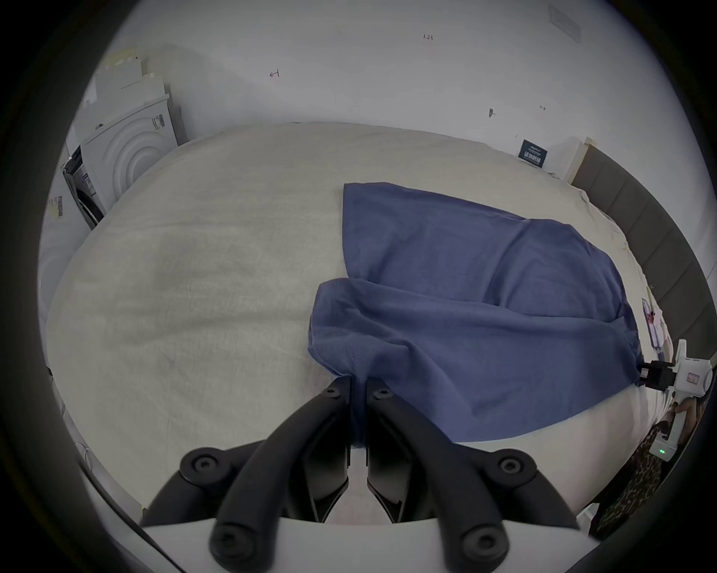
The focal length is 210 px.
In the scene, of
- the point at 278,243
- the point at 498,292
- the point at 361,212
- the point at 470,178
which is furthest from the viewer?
the point at 470,178

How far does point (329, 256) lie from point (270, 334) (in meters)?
0.11

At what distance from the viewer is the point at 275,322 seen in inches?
7.20

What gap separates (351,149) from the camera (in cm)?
44.4

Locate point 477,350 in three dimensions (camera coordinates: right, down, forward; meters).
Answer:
(0.112, 0.060, 0.174)

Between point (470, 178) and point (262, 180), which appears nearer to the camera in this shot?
point (262, 180)

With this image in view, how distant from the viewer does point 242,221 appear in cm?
26.3

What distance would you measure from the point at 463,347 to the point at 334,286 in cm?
13.2

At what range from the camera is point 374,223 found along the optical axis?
10.23 inches

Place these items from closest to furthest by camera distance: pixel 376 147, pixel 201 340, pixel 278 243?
pixel 201 340 < pixel 278 243 < pixel 376 147

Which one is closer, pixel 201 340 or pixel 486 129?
pixel 201 340

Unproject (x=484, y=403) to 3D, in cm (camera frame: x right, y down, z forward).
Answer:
(11.0, 10.2, 14.7)

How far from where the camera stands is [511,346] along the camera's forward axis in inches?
6.92

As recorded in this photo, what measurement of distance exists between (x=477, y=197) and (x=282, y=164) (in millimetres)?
397

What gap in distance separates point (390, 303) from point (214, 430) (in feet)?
0.62

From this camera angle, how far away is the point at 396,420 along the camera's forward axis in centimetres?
6.8

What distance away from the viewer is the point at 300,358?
166mm

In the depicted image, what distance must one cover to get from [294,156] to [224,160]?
21.4cm

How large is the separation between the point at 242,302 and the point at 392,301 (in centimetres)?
14.7

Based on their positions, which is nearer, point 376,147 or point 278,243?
point 278,243

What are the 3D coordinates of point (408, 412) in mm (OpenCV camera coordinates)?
(19, 50, 73)

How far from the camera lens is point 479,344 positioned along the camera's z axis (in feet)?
0.58

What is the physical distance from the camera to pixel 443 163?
17.31 inches
